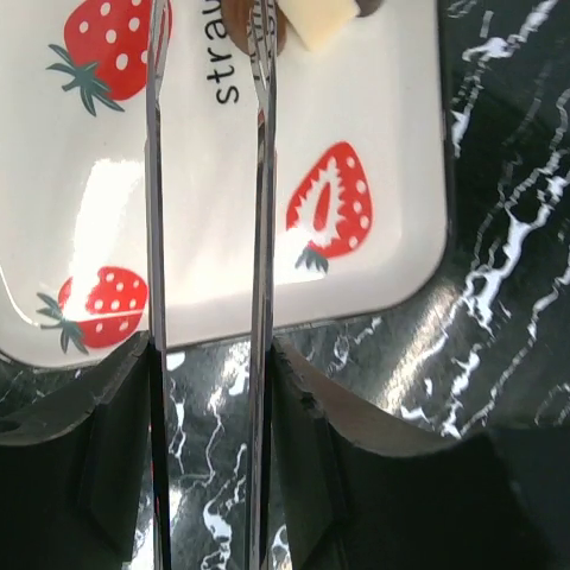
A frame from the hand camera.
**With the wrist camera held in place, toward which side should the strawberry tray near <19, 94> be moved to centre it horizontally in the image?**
Right

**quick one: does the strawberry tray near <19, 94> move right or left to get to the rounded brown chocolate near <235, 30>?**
Right

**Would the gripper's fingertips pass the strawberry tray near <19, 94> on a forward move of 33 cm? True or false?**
True

